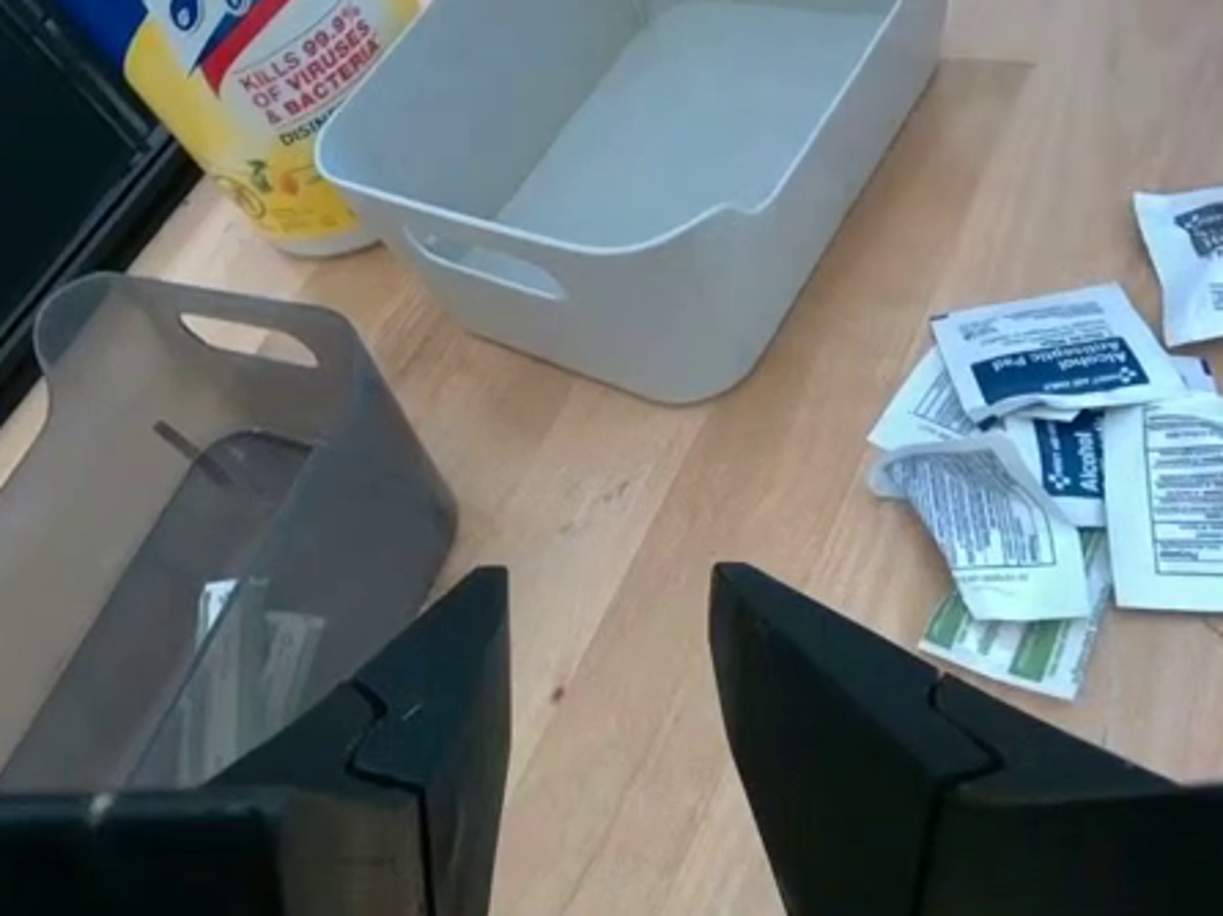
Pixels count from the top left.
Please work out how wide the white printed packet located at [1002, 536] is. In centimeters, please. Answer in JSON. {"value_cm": 2.7}
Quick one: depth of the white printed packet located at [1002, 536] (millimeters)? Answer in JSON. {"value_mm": 210}
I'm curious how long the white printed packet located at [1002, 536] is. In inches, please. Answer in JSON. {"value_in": 2.0}
